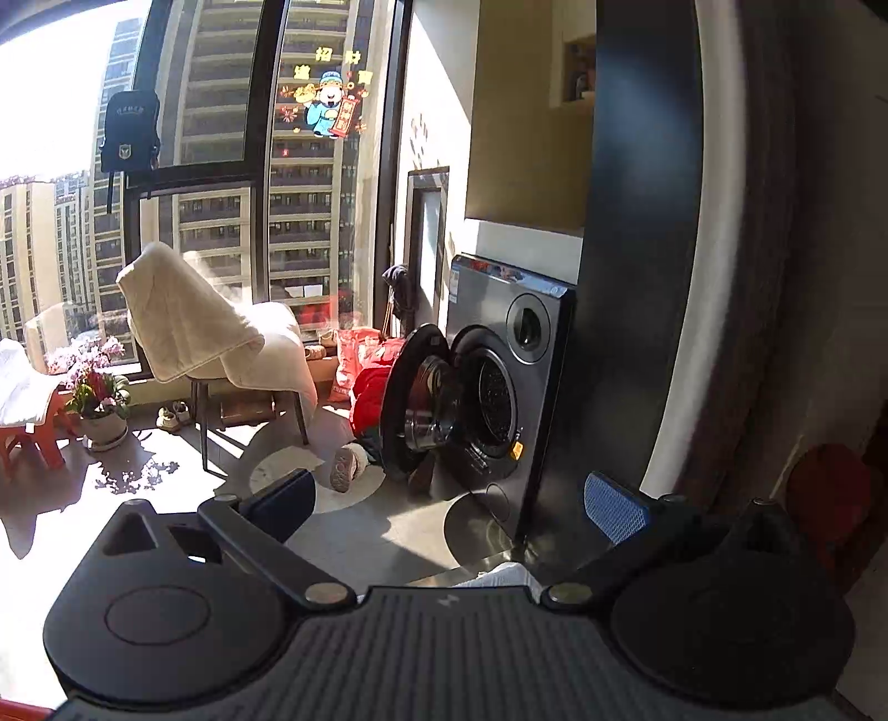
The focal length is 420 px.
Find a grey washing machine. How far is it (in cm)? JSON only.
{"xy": [470, 396], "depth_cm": 145.7}
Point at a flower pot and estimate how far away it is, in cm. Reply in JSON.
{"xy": [106, 431], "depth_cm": 137.3}
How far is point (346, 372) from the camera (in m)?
2.040
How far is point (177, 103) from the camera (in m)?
1.330
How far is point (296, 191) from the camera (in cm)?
182.0
